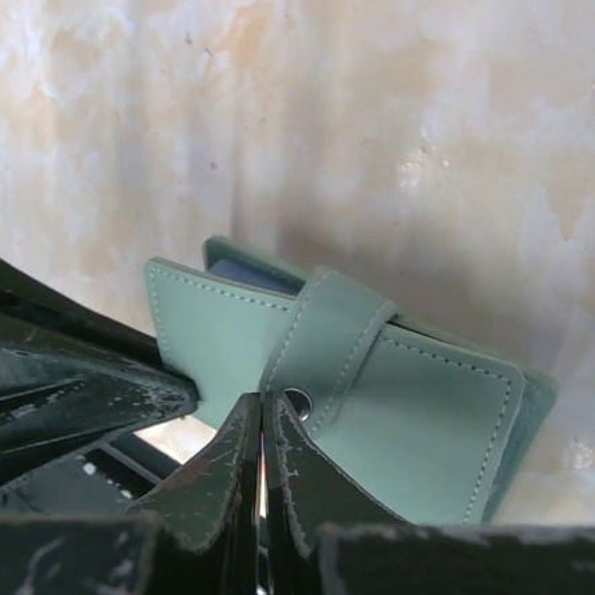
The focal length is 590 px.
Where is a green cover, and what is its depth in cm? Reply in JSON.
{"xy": [428, 406], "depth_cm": 13.9}
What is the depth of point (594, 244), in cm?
13.7
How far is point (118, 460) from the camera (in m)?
0.315
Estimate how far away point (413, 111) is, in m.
0.160
